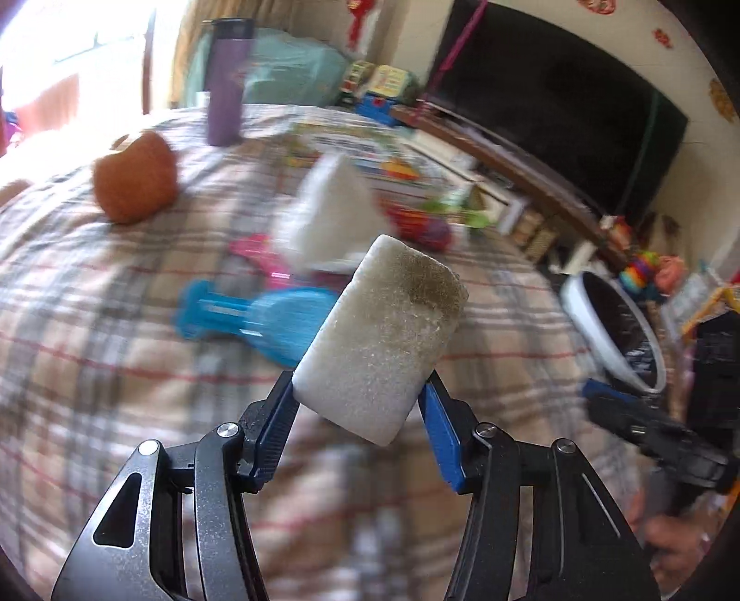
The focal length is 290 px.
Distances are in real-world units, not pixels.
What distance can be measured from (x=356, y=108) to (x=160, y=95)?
5.159 ft

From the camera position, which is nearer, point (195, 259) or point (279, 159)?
point (195, 259)

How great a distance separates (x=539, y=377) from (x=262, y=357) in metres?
0.20

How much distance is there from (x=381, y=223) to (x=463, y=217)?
14.5 cm

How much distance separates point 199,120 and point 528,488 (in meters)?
0.64

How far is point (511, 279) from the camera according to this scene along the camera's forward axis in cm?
25.7

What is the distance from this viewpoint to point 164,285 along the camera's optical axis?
159 millimetres

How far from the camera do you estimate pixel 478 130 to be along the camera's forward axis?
1.11 metres

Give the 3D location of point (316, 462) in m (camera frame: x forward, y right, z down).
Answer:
(0.118, -0.019, 0.074)

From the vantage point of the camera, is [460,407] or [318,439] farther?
[318,439]

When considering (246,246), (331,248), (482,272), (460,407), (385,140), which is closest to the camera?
(460,407)

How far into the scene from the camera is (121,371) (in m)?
0.12

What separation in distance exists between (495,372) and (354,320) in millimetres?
127

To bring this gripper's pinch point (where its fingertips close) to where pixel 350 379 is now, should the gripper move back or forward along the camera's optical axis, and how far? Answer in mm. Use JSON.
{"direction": "back", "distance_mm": 28}

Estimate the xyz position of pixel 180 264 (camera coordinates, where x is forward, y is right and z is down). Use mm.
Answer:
(175, -125, -28)

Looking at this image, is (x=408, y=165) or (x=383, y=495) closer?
(x=383, y=495)

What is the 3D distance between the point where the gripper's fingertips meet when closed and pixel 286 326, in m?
0.04

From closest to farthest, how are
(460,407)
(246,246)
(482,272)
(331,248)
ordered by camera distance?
(460,407), (331,248), (246,246), (482,272)

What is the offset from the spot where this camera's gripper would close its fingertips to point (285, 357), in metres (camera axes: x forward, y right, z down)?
(0.013, -0.036, -0.007)

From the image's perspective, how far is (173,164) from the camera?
0.20 metres

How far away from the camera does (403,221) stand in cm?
24.6

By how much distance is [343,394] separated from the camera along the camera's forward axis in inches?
4.01

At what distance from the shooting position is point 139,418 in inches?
4.17

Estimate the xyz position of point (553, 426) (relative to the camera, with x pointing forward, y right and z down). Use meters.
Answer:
(0.158, 0.145, 0.089)

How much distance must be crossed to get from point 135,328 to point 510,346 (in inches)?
10.21

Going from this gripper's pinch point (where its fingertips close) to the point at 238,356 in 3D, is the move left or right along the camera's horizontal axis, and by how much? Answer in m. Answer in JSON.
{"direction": "left", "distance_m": 0.064}

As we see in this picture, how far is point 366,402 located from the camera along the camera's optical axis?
0.333 feet
